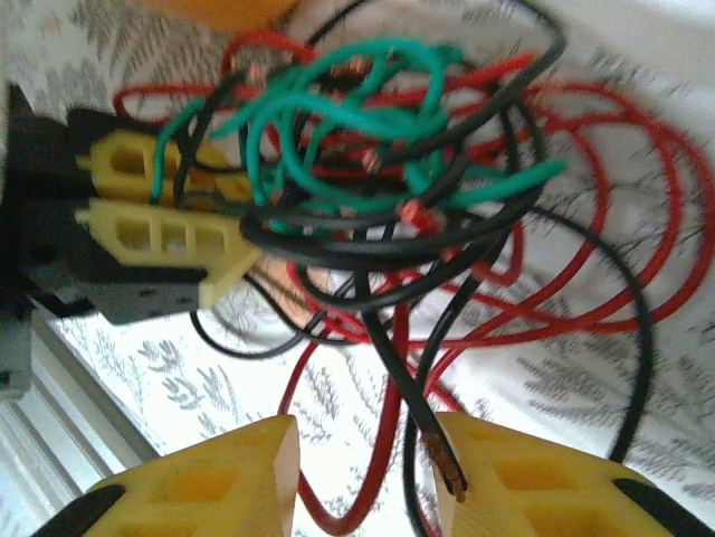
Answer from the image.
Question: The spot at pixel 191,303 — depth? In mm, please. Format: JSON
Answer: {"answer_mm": 155}

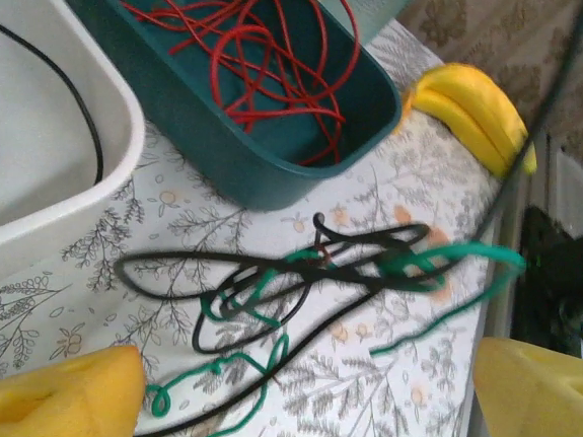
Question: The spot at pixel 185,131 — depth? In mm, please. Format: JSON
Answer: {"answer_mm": 232}

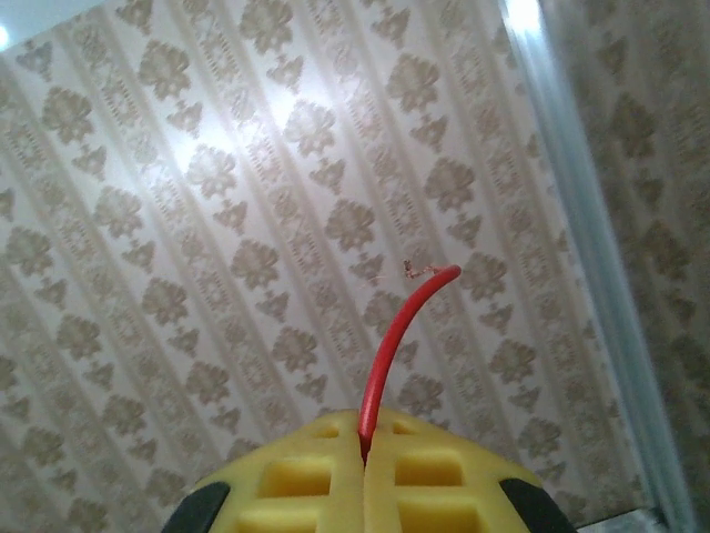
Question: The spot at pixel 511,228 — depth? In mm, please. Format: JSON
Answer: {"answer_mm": 578}

